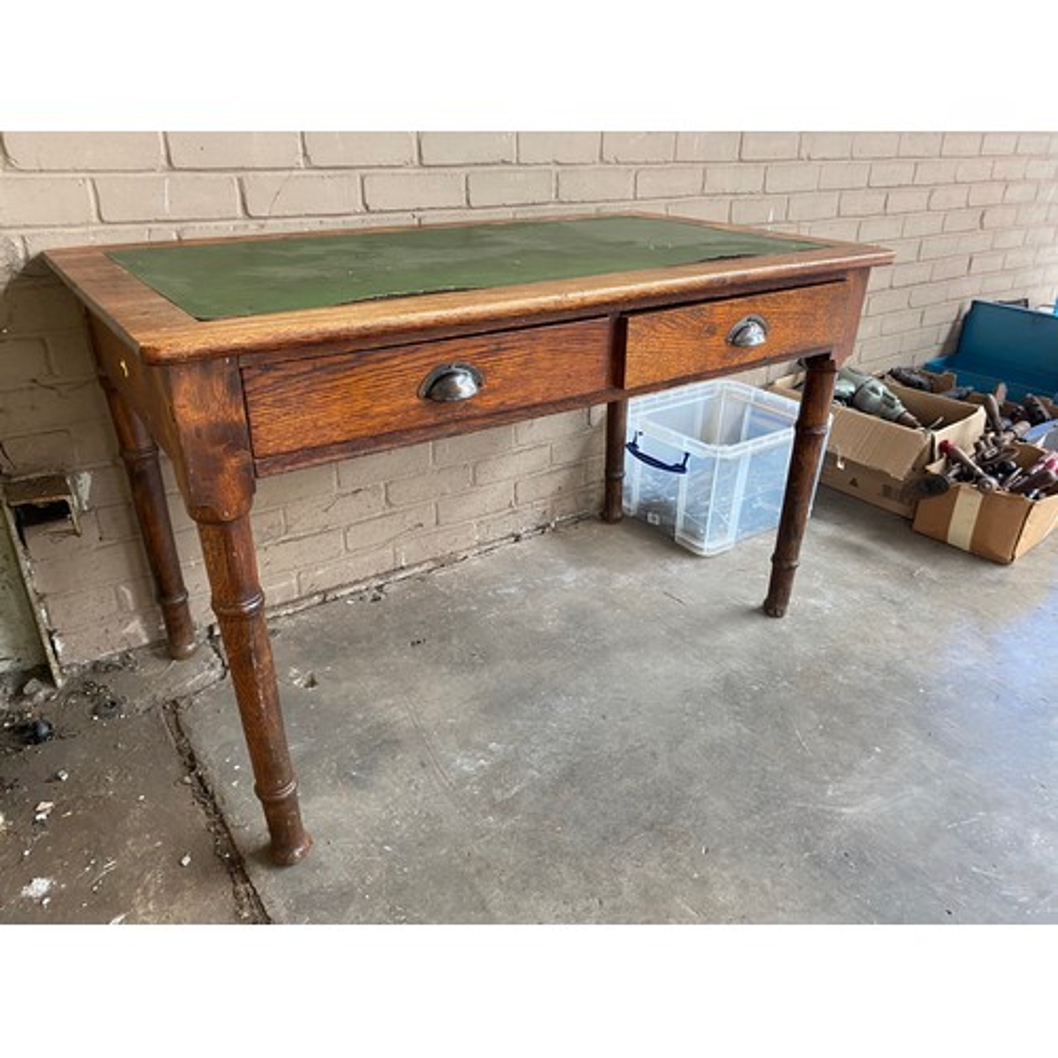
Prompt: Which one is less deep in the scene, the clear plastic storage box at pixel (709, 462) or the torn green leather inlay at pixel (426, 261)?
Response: Closer: the torn green leather inlay

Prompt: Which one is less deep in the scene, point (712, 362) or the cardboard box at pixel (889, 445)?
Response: Closer: point (712, 362)

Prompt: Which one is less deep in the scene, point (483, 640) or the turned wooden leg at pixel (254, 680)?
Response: Closer: the turned wooden leg at pixel (254, 680)

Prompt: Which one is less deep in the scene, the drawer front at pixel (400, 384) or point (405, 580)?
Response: Closer: the drawer front at pixel (400, 384)

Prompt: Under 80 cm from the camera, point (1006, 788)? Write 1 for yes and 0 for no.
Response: 0

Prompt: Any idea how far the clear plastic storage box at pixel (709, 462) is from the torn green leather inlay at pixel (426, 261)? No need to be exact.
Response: Straight line: 38 in.

